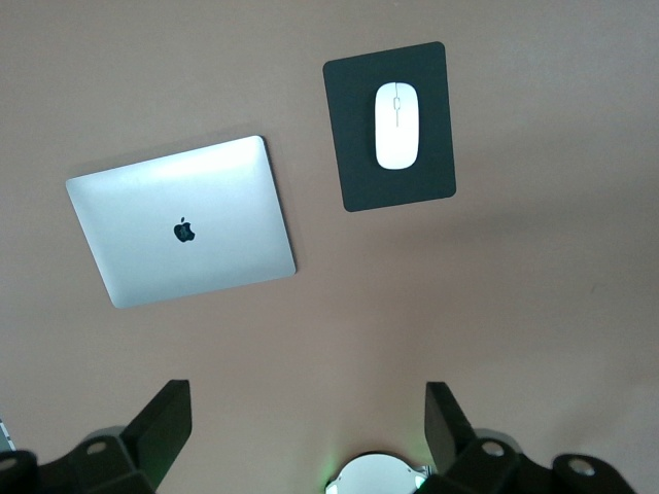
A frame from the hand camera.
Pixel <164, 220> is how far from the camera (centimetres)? 59.7 centimetres
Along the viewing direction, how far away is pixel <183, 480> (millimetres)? 749 millimetres
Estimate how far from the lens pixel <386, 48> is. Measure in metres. 0.530 metres
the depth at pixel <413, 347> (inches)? 25.8 inches
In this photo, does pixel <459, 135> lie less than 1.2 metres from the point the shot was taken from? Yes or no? yes
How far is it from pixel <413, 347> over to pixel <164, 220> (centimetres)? 44.0 centimetres
